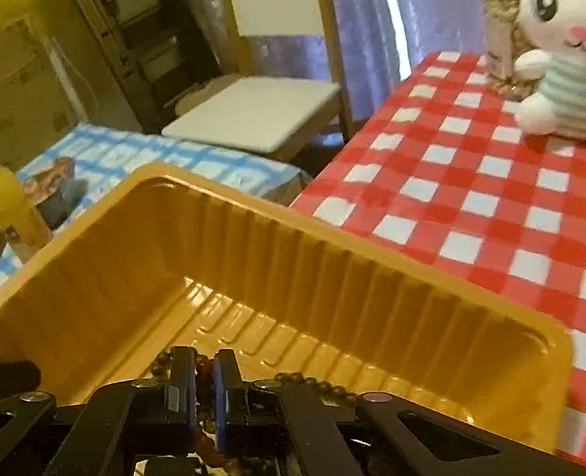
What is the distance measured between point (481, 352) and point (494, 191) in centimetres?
19.5

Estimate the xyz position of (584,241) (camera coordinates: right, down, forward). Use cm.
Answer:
(22.5, 0.2, 33.9)

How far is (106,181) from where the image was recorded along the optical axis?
1.127m

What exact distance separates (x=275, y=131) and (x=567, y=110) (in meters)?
0.919

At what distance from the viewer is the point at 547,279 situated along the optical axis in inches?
12.63

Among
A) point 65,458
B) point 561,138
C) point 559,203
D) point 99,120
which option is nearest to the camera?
point 65,458

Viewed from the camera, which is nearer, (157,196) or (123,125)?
(157,196)

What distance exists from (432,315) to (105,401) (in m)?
0.198

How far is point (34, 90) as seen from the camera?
1298 mm

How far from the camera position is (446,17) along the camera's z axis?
1398 millimetres

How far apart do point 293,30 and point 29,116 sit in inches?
32.32

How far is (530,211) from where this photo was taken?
0.373m

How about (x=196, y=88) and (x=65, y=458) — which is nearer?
(x=65, y=458)

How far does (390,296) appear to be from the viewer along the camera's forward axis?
0.852ft

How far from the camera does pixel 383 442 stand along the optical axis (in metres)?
0.077

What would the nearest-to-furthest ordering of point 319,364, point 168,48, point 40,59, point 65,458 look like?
point 65,458, point 319,364, point 40,59, point 168,48

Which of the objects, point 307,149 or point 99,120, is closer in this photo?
point 307,149

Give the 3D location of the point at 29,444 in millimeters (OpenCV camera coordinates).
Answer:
(-41, 34, 68)

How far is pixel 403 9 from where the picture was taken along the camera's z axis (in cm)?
146.2

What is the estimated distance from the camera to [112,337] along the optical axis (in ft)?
0.983

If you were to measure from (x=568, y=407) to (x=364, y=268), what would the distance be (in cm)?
15.0

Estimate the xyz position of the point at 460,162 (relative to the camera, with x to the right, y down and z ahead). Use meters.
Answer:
(0.153, -0.067, 0.435)

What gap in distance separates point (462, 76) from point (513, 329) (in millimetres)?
412
